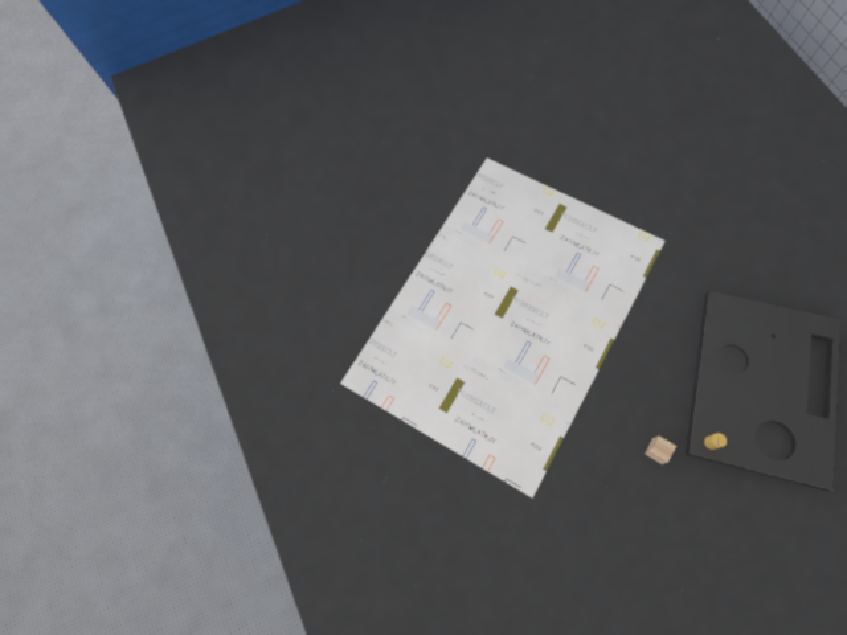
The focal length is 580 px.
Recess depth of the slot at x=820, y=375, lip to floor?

0.01 metres

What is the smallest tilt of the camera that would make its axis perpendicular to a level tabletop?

20 deg

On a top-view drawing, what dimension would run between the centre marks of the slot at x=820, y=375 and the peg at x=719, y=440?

0.12 metres

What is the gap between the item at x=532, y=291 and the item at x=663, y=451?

0.07 metres

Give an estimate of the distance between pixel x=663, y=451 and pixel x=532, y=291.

0.19 metres

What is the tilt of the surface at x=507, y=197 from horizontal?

0 deg

